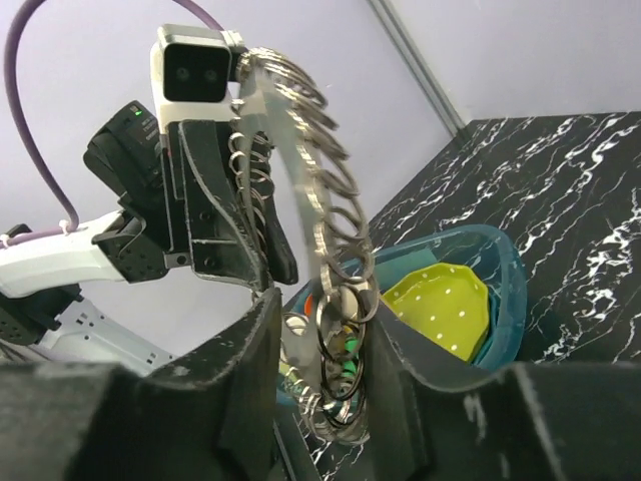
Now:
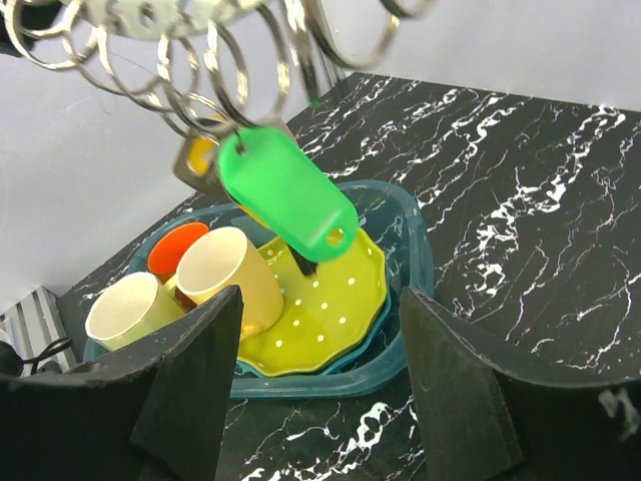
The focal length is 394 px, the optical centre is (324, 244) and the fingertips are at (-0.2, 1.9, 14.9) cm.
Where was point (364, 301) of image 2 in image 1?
[472, 329]
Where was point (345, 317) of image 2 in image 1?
[456, 344]
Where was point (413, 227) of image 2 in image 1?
[505, 264]
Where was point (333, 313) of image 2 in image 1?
[446, 341]
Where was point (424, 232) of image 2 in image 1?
[518, 269]
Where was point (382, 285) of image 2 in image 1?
[485, 315]
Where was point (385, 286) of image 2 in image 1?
[487, 316]
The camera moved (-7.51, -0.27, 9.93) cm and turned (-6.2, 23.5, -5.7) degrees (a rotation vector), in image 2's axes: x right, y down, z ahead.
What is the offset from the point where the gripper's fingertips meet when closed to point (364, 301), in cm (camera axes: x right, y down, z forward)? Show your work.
In image 1: (472, 329)
Lens distortion: small
Without the rotation = (472, 329) rotated by (6.2, -23.5, 5.7) degrees = (297, 286)
Disparity in x = 297 − 364 = -67 px
Pixels from centre = 297 − 324 = -27 px
Depth = (focal length × move right − pixels from centre × move ahead) / disparity = (394 × (-7.51) − (-27) × 9.93) / (-67) = (-2958.94 − (-268.11)) / (-67) = -2690.83 / (-67) = 40.2 cm
Right of the camera = (x − centre x) × depth / focal length = (364 − 324) × 40.2 / 394 = 4.1 cm
Down from the camera = (y − centre y) × depth / focal length = (301 − 244) × 40.2 / 394 = 5.8 cm
From the fingertips = (right, down, depth) − fingertips = (4.1, 5.8, 40.2) − (-0.2, 1.9, 14.9) = (4.3, 3.9, 25.3) cm
Between the fingers? no
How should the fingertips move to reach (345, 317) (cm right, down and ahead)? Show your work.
In image 1: (456, 344)
Lens distortion: small
Without the rotation = (456, 344) rotated by (6.2, -23.5, 5.7) degrees = (281, 300)
Disparity in x = 281 − 345 = -64 px
Pixels from centre = 281 − 324 = -43 px
Depth = (focal length × move right − pixels from centre × move ahead) / disparity = (394 × (-7.51) − (-43) × 9.93) / (-64) = (-2958.94 − (-426.99)) / (-64) = -2531.95 / (-64) = 39.6 cm
Right of the camera = (x − centre x) × depth / focal length = (345 − 324) × 39.6 / 394 = 2.1 cm
Down from the camera = (y − centre y) × depth / focal length = (317 − 244) × 39.6 / 394 = 7.3 cm
From the fingertips = (right, down, depth) − fingertips = (2.1, 7.3, 39.6) − (-0.2, 1.9, 14.9) = (2.3, 5.4, 24.7) cm
Between the fingers? no
